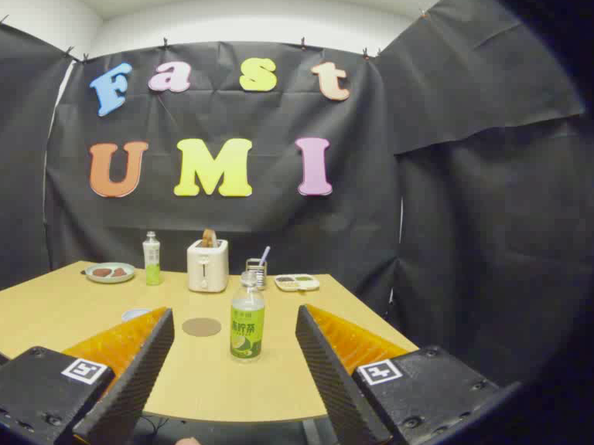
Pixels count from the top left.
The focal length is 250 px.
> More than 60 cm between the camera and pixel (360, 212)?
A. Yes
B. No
A
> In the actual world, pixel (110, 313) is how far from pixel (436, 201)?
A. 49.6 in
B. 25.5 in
A
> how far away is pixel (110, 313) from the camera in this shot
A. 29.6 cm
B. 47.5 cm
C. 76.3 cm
B
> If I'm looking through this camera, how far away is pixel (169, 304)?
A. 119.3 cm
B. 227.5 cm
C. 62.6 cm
C
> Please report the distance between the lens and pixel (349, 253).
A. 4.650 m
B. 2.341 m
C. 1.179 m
C
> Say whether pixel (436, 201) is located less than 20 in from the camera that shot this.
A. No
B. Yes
A
